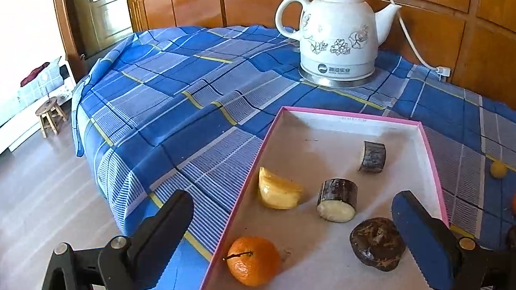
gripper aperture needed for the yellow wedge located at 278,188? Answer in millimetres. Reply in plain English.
Side to side, the width of the yellow wedge located at 278,188 is about 43 millimetres.

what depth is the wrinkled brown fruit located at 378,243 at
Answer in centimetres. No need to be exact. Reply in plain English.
The wrinkled brown fruit located at 378,243 has a depth from the camera of 16 centimetres.

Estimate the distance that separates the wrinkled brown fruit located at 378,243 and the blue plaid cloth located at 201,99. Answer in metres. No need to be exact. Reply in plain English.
The vector from the wrinkled brown fruit located at 378,243 to the blue plaid cloth located at 201,99 has a length of 0.34 metres.

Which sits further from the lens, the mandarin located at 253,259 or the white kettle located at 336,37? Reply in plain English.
In terms of distance to the camera, between the white kettle located at 336,37 and the mandarin located at 253,259 the larger belongs to the white kettle.

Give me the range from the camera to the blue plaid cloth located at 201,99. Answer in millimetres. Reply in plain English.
Seen from the camera, the blue plaid cloth located at 201,99 lies at a depth of 387 millimetres.

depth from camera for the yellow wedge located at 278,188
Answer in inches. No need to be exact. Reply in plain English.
The camera sees the yellow wedge located at 278,188 at a depth of 8 inches.

